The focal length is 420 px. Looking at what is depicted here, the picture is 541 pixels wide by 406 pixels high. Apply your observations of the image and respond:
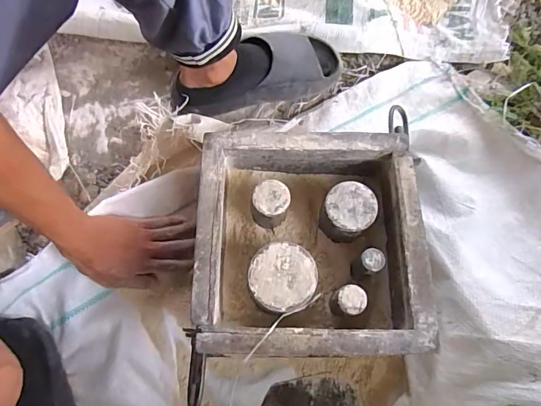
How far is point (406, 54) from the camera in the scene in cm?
68.2

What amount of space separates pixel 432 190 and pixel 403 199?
120mm

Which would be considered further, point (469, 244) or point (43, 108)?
point (43, 108)

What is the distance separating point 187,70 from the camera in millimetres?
549

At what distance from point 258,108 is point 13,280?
1.297 ft

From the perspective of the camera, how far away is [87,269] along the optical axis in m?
0.489

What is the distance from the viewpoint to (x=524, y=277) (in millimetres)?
477

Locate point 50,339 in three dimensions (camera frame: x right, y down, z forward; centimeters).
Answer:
(-27.1, 16.9, 51.3)

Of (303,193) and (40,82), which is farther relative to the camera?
(40,82)

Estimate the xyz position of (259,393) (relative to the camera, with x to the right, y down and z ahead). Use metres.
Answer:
(-0.014, 0.235, 0.512)

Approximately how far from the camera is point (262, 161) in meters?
0.513

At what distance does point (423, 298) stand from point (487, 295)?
94 millimetres

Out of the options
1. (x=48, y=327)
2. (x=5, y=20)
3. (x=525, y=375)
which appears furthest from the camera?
(x=48, y=327)

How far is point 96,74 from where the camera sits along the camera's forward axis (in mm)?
652

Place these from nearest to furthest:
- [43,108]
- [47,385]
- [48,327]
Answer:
1. [47,385]
2. [48,327]
3. [43,108]

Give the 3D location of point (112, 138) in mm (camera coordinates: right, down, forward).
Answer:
(-236, -97, 622)

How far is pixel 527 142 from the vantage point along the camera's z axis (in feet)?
1.763

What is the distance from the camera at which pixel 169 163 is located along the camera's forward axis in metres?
0.576

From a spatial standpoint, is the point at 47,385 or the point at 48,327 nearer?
the point at 47,385

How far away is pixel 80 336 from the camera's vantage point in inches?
20.50

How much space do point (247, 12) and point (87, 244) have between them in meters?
0.451

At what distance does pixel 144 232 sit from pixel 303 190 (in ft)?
0.689

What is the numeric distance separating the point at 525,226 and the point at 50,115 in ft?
2.182
